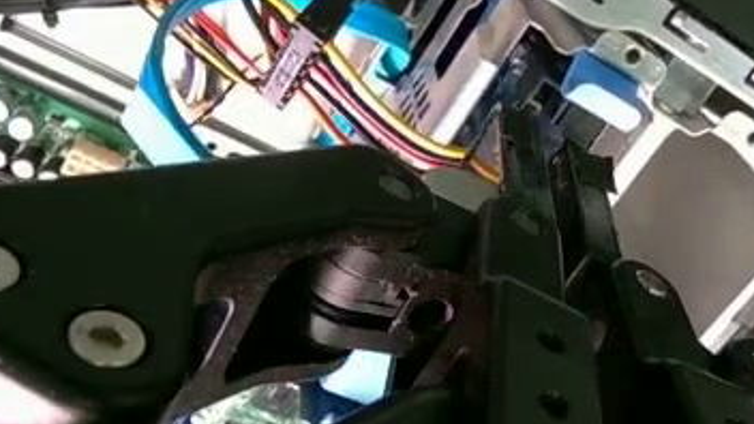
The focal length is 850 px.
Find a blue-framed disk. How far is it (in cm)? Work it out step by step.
Pixel: (605, 76)
Opposite edges: (566, 69), (645, 115)
Size in pixels = √((645 − 566)² + (115 − 69)²) = 91 px
Physical size ≈ 1.9 cm
Depth = focal length × physical size ÷ size in pixels = 850 × 1.9 ÷ 91 = 17.7 cm
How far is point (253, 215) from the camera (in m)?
0.093
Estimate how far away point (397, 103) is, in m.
0.236
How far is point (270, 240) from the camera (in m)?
0.092
